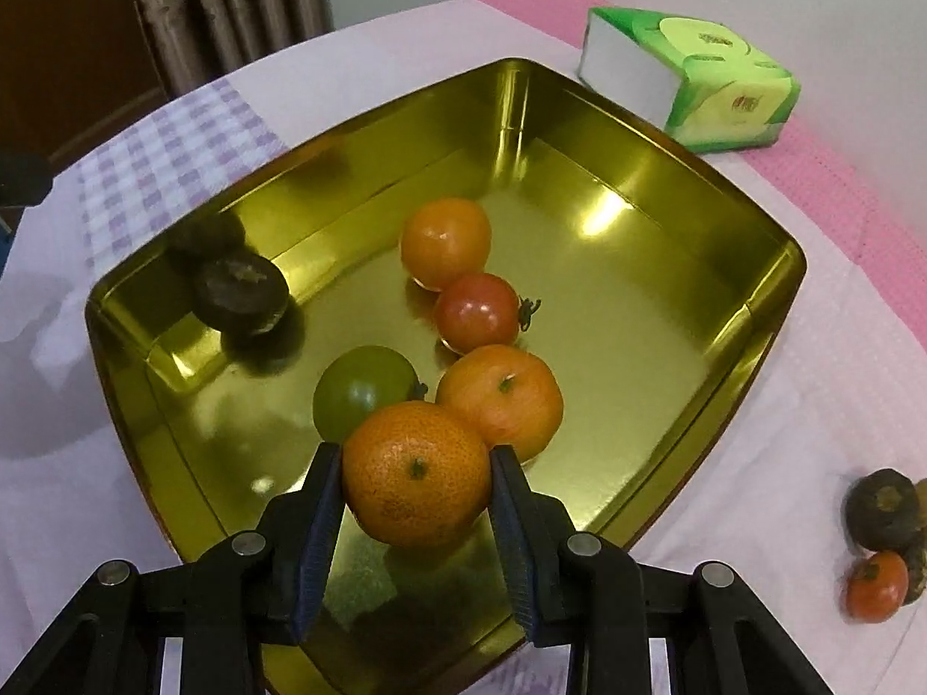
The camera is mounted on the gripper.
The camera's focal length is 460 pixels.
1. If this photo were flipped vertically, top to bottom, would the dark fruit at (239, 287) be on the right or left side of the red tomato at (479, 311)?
left
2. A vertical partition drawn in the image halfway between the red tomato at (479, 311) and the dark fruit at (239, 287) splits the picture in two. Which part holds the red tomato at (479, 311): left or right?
right
